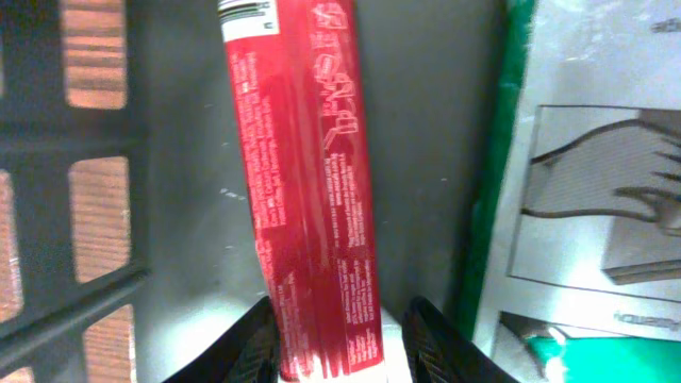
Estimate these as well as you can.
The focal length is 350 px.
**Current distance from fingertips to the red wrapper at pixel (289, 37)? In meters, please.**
0.072

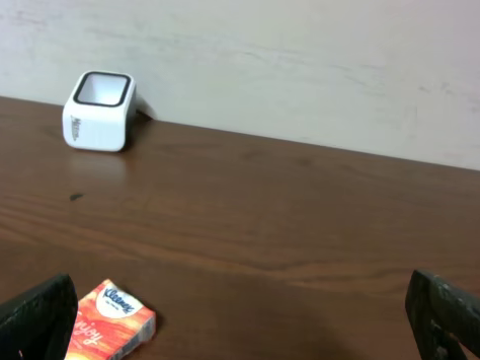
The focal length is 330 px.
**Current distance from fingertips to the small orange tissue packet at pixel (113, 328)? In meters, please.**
0.162

